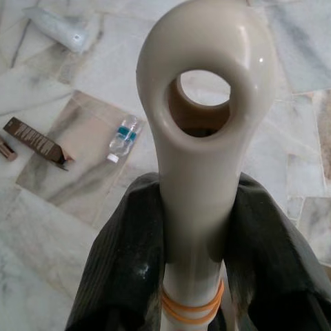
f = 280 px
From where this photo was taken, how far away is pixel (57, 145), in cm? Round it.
I'd estimate 73 centimetres.
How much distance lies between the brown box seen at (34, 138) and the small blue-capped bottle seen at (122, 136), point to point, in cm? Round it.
I get 23 centimetres.
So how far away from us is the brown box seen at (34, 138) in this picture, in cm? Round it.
I'd say 74 centimetres.
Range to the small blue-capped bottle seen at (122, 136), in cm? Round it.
Maybe 72 centimetres.
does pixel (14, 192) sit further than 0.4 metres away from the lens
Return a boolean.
true
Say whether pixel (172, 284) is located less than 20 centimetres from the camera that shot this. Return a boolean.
true
